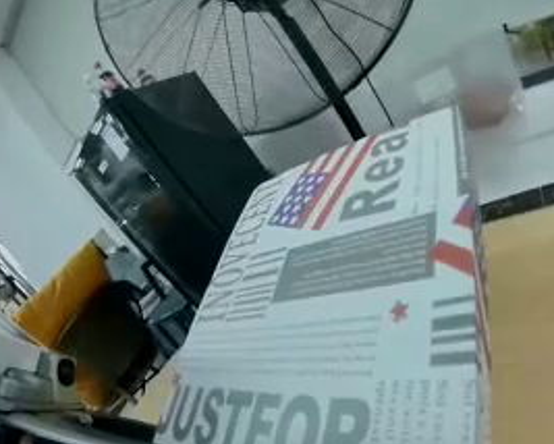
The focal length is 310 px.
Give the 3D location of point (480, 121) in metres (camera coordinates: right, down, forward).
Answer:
(0.542, -0.318, 0.787)

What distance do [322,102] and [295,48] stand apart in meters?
0.145

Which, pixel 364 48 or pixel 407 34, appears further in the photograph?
pixel 407 34

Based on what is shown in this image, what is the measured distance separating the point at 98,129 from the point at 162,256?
0.464 m

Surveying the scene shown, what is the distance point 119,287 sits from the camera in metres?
1.136

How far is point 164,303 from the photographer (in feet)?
4.816

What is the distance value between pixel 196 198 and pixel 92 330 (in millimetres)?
546

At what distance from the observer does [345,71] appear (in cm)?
69.2

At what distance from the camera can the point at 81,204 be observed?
2077mm

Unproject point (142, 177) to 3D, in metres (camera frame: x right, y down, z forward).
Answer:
(-0.392, -0.140, 0.958)

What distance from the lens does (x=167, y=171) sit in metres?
0.922

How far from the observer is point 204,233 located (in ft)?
3.223

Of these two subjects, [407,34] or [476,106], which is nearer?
[476,106]

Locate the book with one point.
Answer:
(349, 339)

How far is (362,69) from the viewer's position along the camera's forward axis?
0.668 meters

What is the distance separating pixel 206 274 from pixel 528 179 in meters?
1.135

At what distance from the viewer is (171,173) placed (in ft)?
3.038
